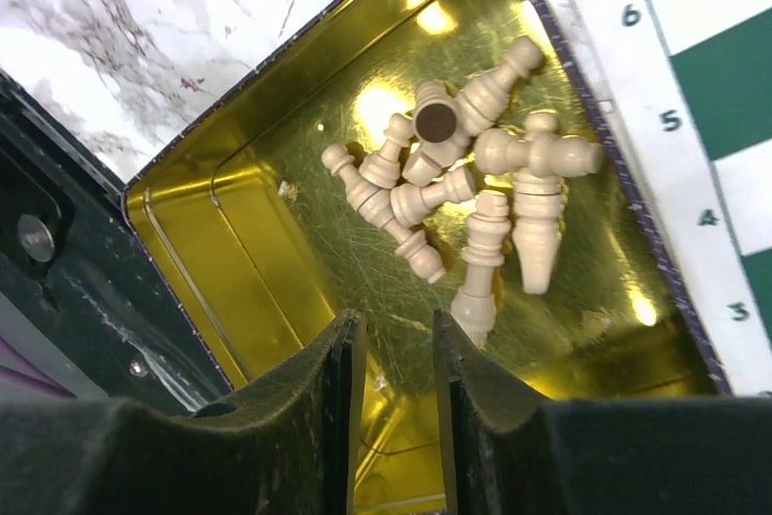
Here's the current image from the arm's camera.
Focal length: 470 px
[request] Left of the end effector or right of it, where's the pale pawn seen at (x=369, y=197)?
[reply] left
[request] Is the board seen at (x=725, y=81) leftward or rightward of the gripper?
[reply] right
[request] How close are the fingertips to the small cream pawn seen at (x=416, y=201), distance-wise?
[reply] 5.1 cm
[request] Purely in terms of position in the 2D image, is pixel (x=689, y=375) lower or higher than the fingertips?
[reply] lower
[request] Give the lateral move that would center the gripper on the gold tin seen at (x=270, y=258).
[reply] left by 6.5 cm
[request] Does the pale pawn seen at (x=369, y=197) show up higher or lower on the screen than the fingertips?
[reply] higher
